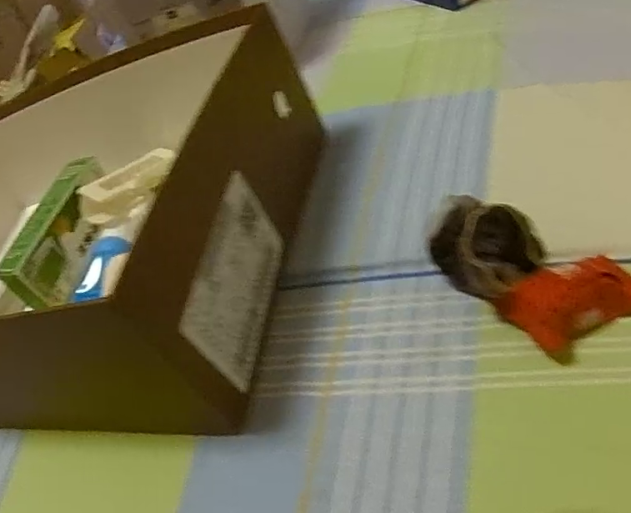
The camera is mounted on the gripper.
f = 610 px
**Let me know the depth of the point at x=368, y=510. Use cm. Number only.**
25.9

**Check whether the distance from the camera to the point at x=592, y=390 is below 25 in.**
yes

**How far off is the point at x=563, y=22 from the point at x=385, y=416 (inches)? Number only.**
15.0

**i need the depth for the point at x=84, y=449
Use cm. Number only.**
35.0

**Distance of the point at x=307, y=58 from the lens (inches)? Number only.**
22.6

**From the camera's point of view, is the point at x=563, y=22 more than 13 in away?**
yes

